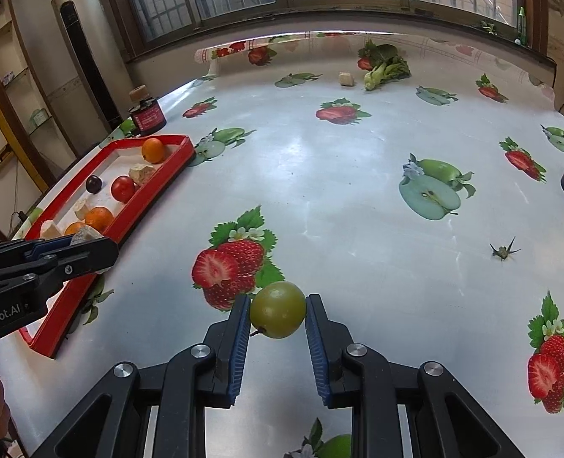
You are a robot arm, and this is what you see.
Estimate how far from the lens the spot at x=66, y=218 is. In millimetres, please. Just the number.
289
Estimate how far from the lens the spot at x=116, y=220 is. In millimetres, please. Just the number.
213
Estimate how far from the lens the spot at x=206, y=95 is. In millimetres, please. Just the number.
486
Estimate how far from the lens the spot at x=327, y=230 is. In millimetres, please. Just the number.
199
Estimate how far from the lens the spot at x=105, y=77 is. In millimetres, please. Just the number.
1303
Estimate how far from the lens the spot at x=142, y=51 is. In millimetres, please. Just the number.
1515
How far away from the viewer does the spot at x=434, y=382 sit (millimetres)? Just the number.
58
